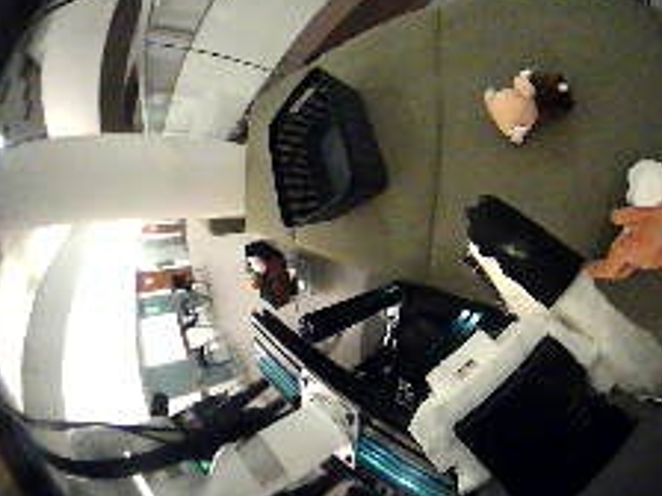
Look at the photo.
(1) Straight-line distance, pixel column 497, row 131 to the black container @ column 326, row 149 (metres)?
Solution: ~0.506 meters
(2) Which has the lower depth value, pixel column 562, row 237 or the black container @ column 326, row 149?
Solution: pixel column 562, row 237
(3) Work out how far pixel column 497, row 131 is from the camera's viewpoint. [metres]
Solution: ~0.309 meters
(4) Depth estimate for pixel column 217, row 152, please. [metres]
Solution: ~1.324 meters
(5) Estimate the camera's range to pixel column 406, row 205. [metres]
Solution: ~0.491 meters
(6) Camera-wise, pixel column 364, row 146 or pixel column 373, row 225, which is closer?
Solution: pixel column 364, row 146
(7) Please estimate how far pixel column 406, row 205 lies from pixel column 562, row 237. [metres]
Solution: ~0.335 meters
